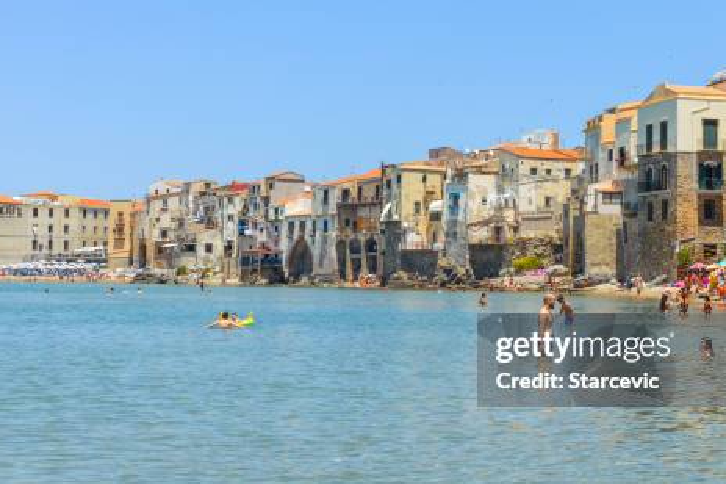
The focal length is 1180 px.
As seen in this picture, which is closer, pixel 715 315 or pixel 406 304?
pixel 715 315

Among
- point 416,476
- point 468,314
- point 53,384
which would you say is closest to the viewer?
point 416,476

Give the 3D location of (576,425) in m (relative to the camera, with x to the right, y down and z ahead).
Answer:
(3.30, 2.83, 18.10)

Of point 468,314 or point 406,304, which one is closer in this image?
point 468,314

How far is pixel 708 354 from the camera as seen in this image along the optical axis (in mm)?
29784

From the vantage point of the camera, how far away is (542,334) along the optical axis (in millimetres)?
26235

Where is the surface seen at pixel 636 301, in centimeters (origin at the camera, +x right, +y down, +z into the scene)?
(1572, 342, 6736)

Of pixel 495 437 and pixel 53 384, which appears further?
pixel 53 384

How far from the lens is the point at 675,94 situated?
230 feet

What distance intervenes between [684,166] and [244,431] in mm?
56267

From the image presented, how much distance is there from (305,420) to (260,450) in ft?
10.5

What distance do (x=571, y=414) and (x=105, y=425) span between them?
7556mm

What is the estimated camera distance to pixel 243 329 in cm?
4919

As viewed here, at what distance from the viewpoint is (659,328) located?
4275cm

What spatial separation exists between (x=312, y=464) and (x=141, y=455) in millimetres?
2426

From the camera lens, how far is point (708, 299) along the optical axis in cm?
4831

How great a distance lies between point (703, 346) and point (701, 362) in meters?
1.38

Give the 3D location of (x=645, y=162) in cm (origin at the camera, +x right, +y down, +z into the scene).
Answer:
(1746, -493, 7241)

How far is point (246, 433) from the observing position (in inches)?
703

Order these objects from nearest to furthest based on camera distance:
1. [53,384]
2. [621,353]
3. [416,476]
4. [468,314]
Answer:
1. [416,476]
2. [53,384]
3. [621,353]
4. [468,314]

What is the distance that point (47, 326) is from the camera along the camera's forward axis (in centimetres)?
5319

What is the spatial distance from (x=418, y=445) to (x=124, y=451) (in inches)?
159

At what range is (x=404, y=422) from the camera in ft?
62.2
